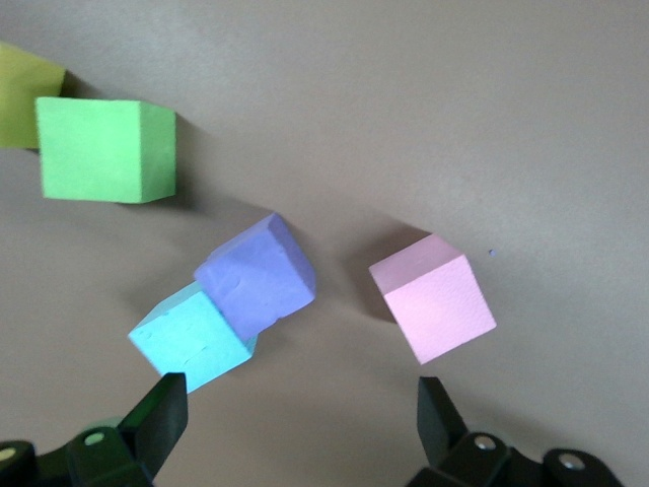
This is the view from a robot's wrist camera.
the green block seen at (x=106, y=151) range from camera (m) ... 0.23
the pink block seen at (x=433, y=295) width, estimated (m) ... 0.06
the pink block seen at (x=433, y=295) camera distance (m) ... 0.26
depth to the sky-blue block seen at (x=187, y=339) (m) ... 0.27
